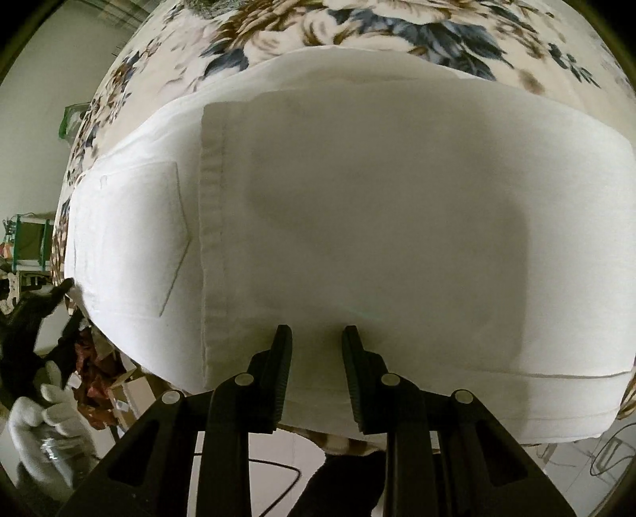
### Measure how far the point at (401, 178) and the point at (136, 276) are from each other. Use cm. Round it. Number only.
21

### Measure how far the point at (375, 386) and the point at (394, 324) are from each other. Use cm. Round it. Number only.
4

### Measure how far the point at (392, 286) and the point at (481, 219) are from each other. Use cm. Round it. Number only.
6

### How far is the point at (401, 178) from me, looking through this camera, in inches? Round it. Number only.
4

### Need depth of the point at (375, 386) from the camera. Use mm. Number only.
75

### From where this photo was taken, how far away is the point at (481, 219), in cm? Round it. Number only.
10

